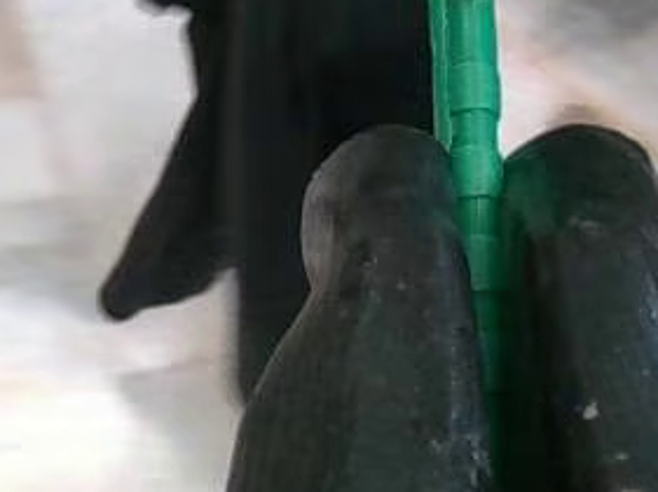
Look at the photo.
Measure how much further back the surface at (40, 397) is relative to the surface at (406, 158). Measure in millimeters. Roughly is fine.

709 millimetres

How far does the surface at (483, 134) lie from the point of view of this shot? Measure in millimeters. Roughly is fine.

88 millimetres

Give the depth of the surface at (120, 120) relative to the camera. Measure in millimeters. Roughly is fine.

900 millimetres

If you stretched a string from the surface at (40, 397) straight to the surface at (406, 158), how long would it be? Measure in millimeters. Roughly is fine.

759 millimetres

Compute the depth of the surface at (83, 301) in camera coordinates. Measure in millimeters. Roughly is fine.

830 millimetres

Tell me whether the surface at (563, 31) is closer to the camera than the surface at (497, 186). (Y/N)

N

